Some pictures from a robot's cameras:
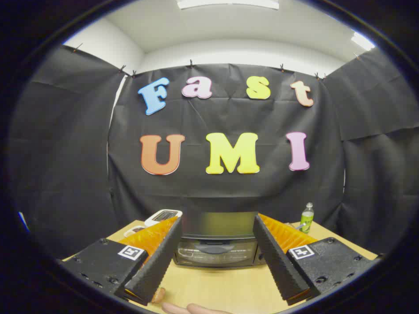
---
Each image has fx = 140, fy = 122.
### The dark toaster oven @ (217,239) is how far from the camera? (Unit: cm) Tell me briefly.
Estimated at 32.3 cm.

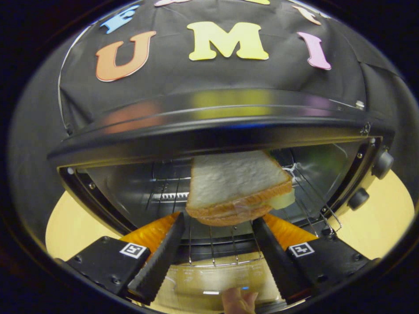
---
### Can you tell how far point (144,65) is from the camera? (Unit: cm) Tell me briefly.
43.5 cm from the camera.

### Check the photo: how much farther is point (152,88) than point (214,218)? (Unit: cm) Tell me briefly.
37.4 cm.

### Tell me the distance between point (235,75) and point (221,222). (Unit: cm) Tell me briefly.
Somewhere around 58.0 cm.

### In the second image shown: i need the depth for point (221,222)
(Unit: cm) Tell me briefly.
Estimated at 10.7 cm.

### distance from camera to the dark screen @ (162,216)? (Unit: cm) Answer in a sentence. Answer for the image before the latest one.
That's 55.9 cm.

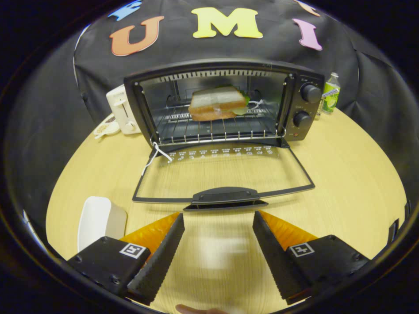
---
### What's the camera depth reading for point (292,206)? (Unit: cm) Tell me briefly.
17.7 cm or so.

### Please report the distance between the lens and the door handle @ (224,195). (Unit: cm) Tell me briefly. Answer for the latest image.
Estimated at 16.8 cm.

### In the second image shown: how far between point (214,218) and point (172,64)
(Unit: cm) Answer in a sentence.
I'd say 61.3 cm.

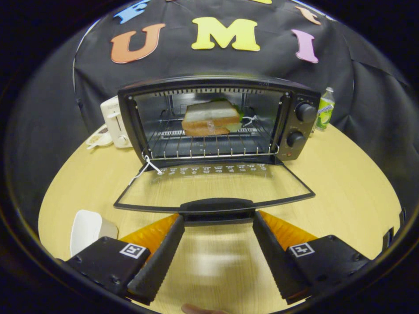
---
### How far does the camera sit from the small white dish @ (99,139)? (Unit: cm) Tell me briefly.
37.6 cm, roughly.

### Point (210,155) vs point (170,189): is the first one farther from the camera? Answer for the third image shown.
Yes

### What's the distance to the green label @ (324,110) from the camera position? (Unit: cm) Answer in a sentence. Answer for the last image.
The depth is 29.9 cm.

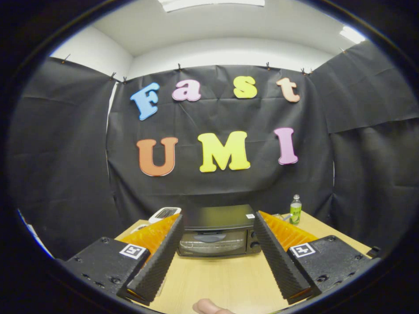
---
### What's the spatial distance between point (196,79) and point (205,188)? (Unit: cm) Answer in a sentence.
It's about 106.9 cm.

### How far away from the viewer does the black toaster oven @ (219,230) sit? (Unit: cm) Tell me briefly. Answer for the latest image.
Maybe 40.0 cm.

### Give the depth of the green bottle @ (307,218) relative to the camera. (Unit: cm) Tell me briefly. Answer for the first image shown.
Looks like 47.4 cm.

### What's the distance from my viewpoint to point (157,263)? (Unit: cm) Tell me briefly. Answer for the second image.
Roughly 6.3 cm.

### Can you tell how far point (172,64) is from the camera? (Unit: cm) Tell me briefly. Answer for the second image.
44.8 cm, roughly.

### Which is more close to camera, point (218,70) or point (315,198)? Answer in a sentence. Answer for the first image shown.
Point (315,198) is closer to the camera.

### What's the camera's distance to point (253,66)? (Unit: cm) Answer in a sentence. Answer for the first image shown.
The depth is 107.5 cm.

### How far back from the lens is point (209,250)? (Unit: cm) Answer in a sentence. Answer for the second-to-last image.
I'd estimate 14.9 cm.

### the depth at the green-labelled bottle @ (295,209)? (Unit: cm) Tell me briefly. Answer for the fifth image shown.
About 56.9 cm from the camera.

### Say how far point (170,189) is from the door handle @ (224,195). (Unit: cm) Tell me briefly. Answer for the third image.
Just about 9.6 cm.

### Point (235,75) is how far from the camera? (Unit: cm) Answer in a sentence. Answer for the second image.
The depth is 48.2 cm.

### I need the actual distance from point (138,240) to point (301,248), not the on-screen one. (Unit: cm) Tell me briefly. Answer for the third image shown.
approx 11.4 cm

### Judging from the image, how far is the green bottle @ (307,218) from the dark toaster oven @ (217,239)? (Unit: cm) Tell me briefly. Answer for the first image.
Just about 43.8 cm.

